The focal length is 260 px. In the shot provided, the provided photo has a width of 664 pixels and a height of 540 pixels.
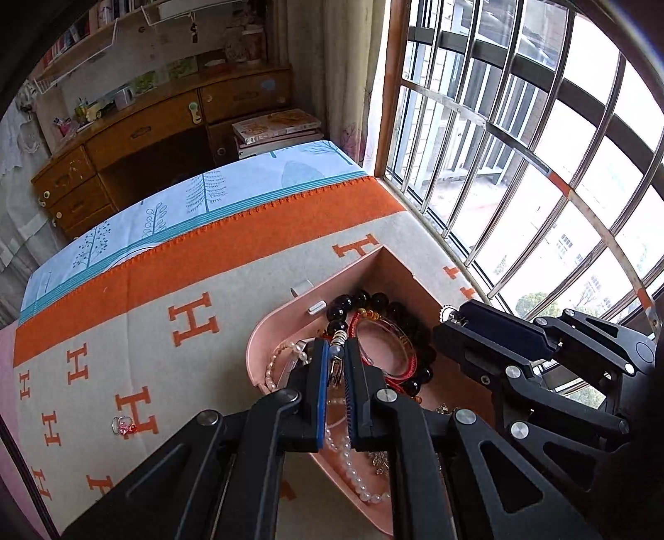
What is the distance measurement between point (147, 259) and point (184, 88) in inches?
30.86

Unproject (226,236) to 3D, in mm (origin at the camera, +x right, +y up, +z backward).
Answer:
(-114, 49, -262)

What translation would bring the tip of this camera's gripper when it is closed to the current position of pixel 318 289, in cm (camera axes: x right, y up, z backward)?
(-0.8, 2.9, -4.6)

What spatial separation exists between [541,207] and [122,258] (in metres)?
0.770

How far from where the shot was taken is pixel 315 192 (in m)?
0.305

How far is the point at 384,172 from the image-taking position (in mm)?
902

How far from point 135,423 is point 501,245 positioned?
0.896 metres

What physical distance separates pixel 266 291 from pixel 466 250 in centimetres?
68.3

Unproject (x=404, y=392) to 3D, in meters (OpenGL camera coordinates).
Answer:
(0.050, -0.075, -0.158)

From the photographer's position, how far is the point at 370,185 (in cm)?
31.6

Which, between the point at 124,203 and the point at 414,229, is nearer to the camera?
the point at 414,229

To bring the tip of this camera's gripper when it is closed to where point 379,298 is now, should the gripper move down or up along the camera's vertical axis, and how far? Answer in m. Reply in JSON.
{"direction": "up", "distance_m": 0.021}

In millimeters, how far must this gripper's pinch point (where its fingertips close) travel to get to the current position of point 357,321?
59

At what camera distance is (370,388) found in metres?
0.085

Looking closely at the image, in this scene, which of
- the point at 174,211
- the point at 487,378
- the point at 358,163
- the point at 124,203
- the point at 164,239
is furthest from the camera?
the point at 124,203

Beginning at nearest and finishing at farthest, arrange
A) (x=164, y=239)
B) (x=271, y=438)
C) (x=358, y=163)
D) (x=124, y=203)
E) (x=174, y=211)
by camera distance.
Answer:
(x=271, y=438)
(x=164, y=239)
(x=174, y=211)
(x=358, y=163)
(x=124, y=203)

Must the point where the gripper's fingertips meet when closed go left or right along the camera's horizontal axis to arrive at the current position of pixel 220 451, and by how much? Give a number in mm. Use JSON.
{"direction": "left", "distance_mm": 33}

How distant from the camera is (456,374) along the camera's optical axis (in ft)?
0.584

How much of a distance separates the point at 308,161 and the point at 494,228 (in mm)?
483

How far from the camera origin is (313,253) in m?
0.251

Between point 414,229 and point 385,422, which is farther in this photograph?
point 414,229

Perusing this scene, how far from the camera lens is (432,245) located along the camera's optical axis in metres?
0.261

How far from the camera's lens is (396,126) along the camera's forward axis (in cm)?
73.0

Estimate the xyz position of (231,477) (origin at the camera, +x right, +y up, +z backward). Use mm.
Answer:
(-24, -46, -44)

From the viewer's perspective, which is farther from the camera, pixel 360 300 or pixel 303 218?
pixel 303 218

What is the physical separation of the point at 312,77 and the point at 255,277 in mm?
815

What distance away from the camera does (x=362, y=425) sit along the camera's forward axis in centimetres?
7.0
